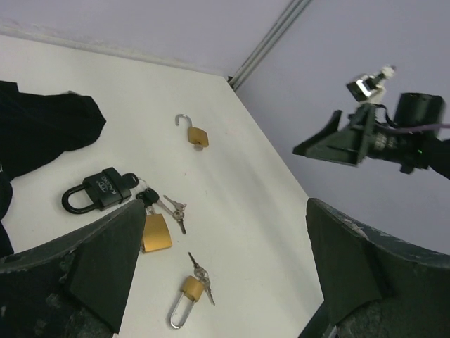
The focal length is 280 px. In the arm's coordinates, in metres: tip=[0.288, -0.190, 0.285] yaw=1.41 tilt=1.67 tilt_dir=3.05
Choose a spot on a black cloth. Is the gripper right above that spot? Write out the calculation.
Black cloth: pixel (41, 127)
Going straight down, the gripper lands at: (87, 334)
Error right in the image: about -0.153 m
Error up in the image: about 0.215 m
Image right, in the arm's axes = (cos(yaw), sin(yaw)) = (cos(1.41), sin(1.41)) = (0.160, 0.987)
Image up, in the arm's axes = (-sin(yaw), cos(yaw)) = (-0.987, 0.160)
Move = error right * image right + error up * image up = -0.153 * (0.160, 0.987) + 0.215 * (-0.987, 0.160) = (-0.237, -0.117) m
Goal = tip + move = (0.288, -0.190) + (-0.237, -0.117) = (0.051, -0.307) m
Distance to move = sqrt((-0.237)^2 + (-0.117)^2) = 0.264 m
Lined up (within 0.02 m)? 0.264 >= 0.02, so no
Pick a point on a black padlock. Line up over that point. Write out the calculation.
Black padlock: pixel (108, 188)
Going straight down, the gripper lands at: (87, 334)
Error right in the image: about -0.041 m, ignoring height (the point only appears right of the landing spot because of the viewpoint)
Error up in the image: about 0.175 m
Image right, in the arm's axes = (cos(yaw), sin(yaw)) = (cos(1.41), sin(1.41)) = (0.160, 0.987)
Image up, in the arm's axes = (-sin(yaw), cos(yaw)) = (-0.987, 0.160)
Move = error right * image right + error up * image up = -0.041 * (0.160, 0.987) + 0.175 * (-0.987, 0.160) = (-0.179, -0.012) m
Goal = tip + move = (0.288, -0.190) + (-0.179, -0.012) = (0.109, -0.202) m
Distance to move = sqrt((-0.179)^2 + (-0.012)^2) = 0.179 m
Lined up before moving (within 0.02 m)? 0.179 >= 0.02, so no
